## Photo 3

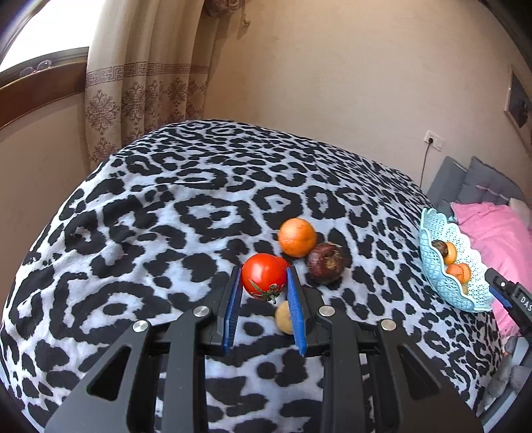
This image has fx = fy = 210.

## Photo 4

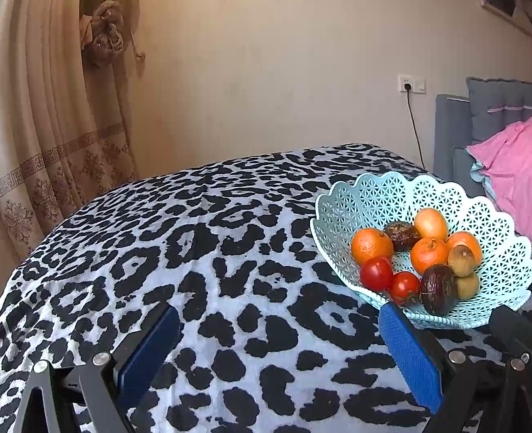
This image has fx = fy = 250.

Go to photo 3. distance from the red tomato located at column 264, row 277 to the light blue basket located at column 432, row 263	0.24 m
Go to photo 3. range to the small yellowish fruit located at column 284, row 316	0.14 m
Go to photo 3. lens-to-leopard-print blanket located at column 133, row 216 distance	0.19 m
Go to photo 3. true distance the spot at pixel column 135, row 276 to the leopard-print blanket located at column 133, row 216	0.07 m
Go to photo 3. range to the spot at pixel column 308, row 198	0.29 m
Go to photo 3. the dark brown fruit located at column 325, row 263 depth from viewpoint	0.19 m
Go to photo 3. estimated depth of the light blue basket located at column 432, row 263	0.19 m
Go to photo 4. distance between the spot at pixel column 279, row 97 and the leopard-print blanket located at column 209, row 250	1.05 m
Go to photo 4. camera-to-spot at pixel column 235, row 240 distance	0.28 m
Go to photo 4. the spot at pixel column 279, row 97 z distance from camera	1.12 m
